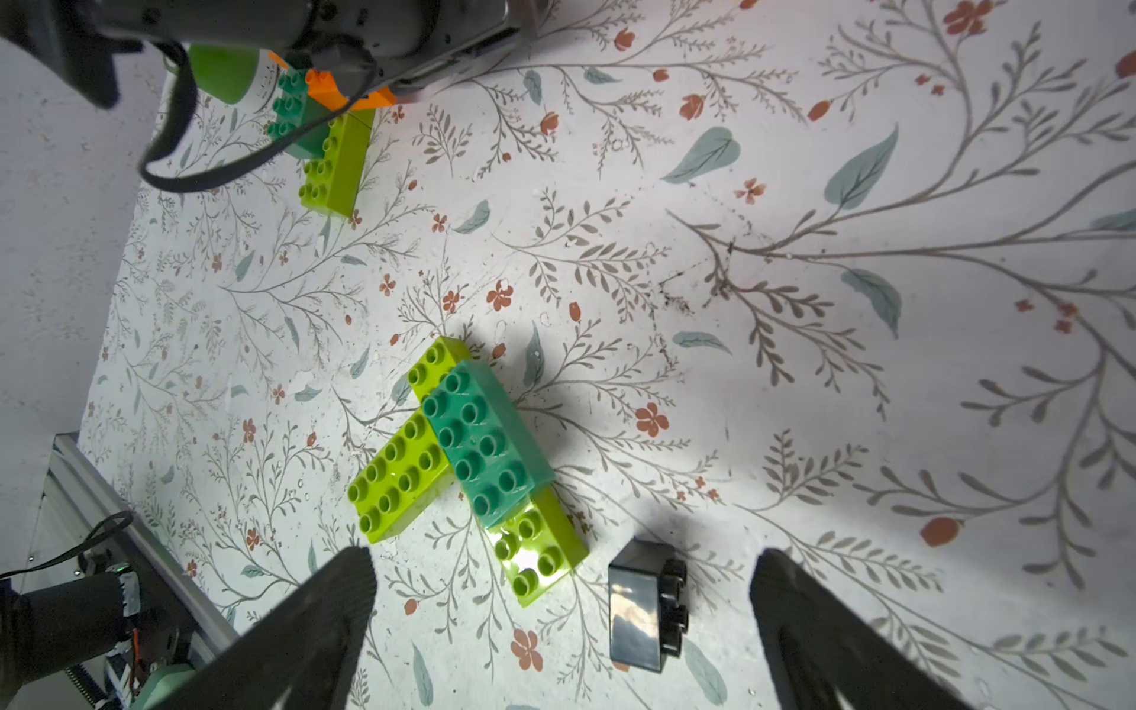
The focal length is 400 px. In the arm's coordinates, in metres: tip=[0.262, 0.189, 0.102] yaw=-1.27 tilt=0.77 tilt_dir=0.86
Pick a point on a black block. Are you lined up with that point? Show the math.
Black block: at (645, 570)
Where the gripper would land if it went straight down: (659, 504)
Error right in the picture ≈ 0.001 m
Error up in the picture ≈ -0.017 m
Picture right, in the arm's axes = (cos(yaw), sin(yaw)) = (cos(-1.27), sin(-1.27)) = (0.296, -0.955)
Picture up, in the arm's axes = (-sin(yaw), cos(yaw)) = (0.955, 0.296)
Move = error right · picture right + error up · picture up = 0.001 · (0.296, -0.955) + (-0.017) · (0.955, 0.296) = (-0.016, -0.006) m
Target = tip + move = (0.262, 0.189) + (-0.016, -0.006) = (0.246, 0.183) m
Distance to move = √((-0.016)² + (-0.006)²) = 0.017 m
Lined up (within 0.02 m)? 0.017 < 0.02, so yes
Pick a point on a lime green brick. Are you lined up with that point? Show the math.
Lime green brick: at (408, 474)
Where the gripper would land if it went straight down: (659, 504)
Error right in the picture ≈ -0.106 m
Error up in the picture ≈ 0.009 m
Picture right, in the arm's axes = (cos(yaw), sin(yaw)) = (cos(-1.27), sin(-1.27)) = (0.296, -0.955)
Picture up, in the arm's axes = (-sin(yaw), cos(yaw)) = (0.955, 0.296)
Move = error right · picture right + error up · picture up = -0.106 · (0.296, -0.955) + 0.009 · (0.955, 0.296) = (-0.023, 0.104) m
Target = tip + move = (0.262, 0.189) + (-0.023, 0.104) = (0.239, 0.293) m
Distance to move = √((-0.023)² + 0.104²) = 0.107 m
Lined up (within 0.02 m)? 0.107 ≥ 0.02, so no
